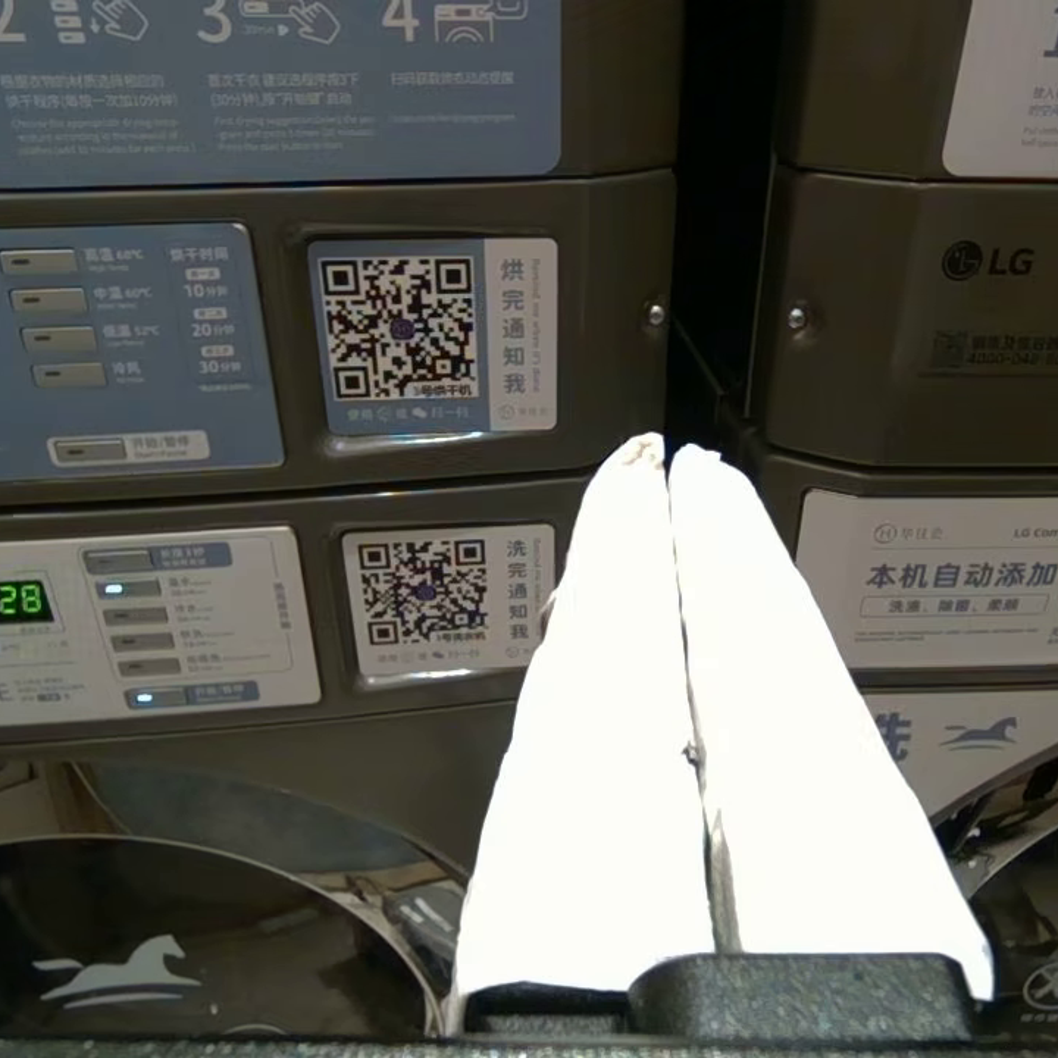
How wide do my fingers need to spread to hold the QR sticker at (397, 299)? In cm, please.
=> 6.3 cm
